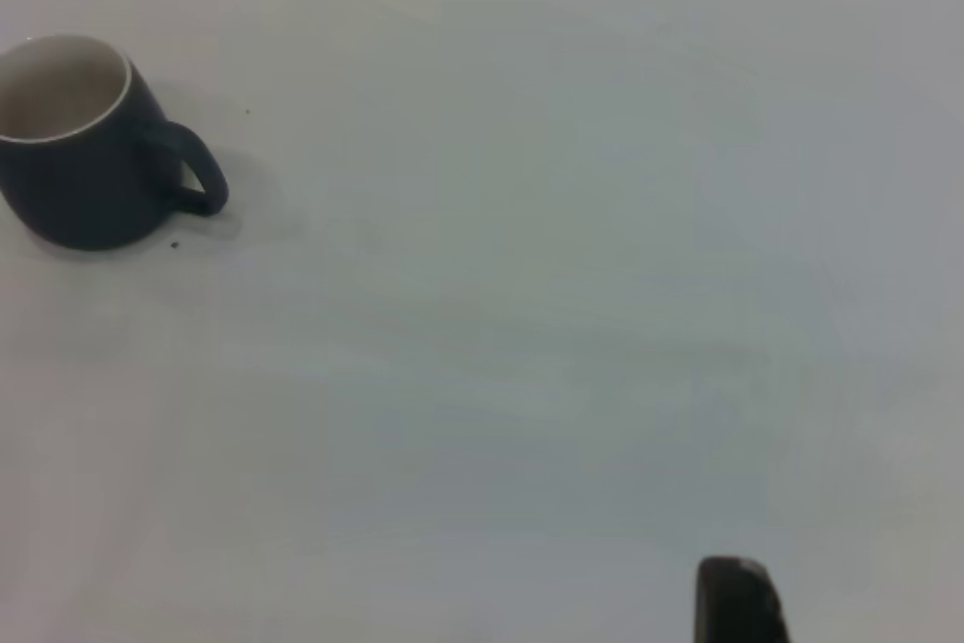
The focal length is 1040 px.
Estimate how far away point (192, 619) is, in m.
0.458
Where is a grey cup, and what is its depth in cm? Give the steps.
Pixel: (77, 147)
Opposite edges: (114, 48), (114, 248)
Size in the image = 248 − 48 = 200 px
Actual size ≈ 10.3 cm
Depth = focal length × actual size ÷ size in the image = 1040 × 10.3 ÷ 200 = 53.6 cm
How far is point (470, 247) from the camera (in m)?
0.561
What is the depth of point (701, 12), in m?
0.653
